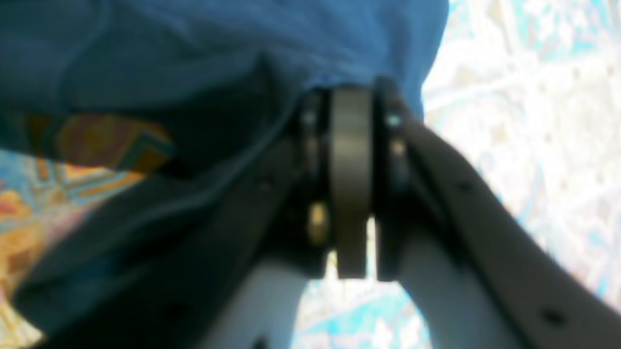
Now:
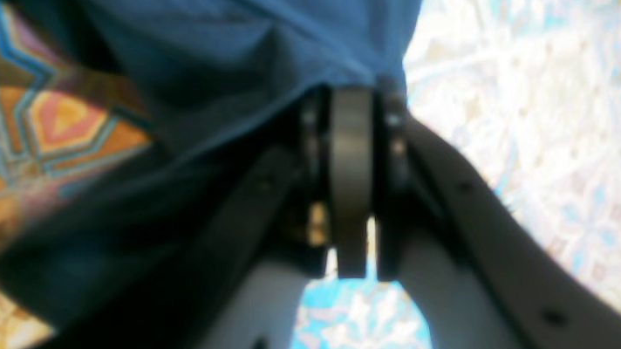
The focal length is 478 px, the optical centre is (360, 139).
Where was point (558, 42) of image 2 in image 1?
[585, 67]
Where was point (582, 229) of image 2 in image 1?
[607, 254]
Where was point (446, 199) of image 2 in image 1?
on the gripper
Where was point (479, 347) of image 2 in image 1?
on the gripper
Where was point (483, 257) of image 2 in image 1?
on the gripper
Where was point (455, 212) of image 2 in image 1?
on the gripper
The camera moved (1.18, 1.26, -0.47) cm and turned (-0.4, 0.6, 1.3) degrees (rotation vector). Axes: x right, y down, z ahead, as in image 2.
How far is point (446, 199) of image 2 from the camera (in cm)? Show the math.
Match in image 1: it moves with the camera, so can't triangulate
Estimated depth: about 7.9 cm
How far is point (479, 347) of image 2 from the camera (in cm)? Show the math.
Match in image 1: it moves with the camera, so can't triangulate
Estimated depth: about 6.8 cm
